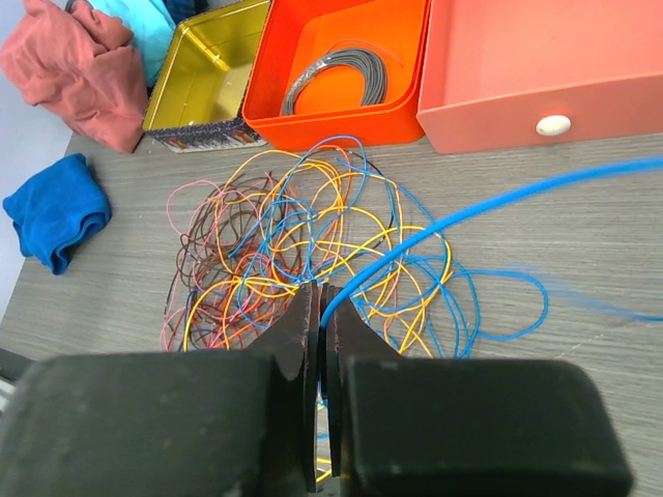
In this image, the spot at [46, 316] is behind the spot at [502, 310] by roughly 11.1 in.
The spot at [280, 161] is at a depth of 17.7 in.
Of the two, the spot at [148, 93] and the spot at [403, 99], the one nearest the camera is the spot at [403, 99].
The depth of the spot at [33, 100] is 21.8 in.
